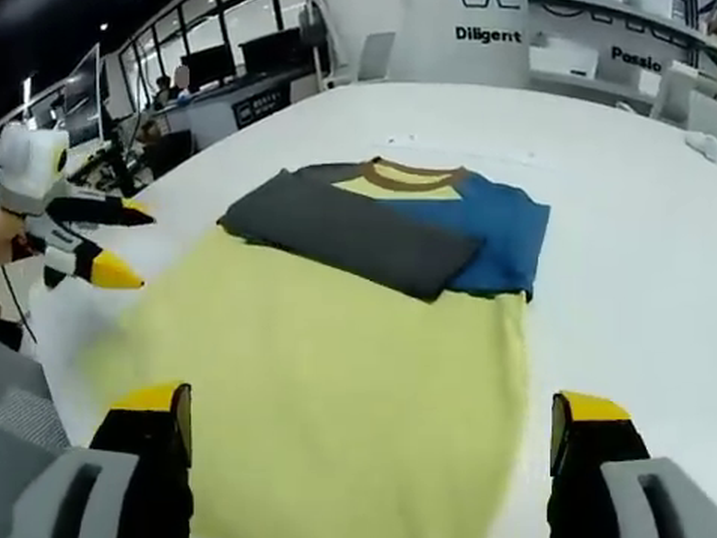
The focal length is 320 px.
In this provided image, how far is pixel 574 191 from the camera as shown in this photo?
316mm

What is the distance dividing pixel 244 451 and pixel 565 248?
303 mm

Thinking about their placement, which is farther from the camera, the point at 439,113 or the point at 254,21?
the point at 254,21

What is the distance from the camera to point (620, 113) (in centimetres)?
59.6

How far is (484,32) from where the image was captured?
1796 mm

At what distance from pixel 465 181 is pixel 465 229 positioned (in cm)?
10.1

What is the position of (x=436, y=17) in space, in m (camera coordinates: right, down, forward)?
(0.616, -1.971, 1.859)

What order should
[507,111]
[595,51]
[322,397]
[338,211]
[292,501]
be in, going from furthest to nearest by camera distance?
[595,51] > [507,111] > [338,211] > [322,397] > [292,501]

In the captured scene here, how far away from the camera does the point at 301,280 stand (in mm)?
269

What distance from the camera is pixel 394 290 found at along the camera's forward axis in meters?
0.245

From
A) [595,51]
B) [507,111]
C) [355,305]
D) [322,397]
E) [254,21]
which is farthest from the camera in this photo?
[254,21]

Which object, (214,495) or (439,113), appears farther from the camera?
(439,113)

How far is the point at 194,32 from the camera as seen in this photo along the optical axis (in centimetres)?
320.2

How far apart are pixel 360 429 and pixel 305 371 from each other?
0.055 metres

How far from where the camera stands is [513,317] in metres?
0.204

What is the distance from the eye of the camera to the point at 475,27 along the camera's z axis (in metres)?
1.801

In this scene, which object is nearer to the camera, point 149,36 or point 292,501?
point 292,501

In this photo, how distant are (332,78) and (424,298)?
2.579m

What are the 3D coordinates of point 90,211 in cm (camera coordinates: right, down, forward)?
(-27.3, -5.3, 23.4)

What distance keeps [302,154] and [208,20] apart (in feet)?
14.904

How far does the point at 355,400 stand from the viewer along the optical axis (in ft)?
0.594

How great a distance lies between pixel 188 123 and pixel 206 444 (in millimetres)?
2595

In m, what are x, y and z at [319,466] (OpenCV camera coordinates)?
(-0.022, 0.111, 0.151)
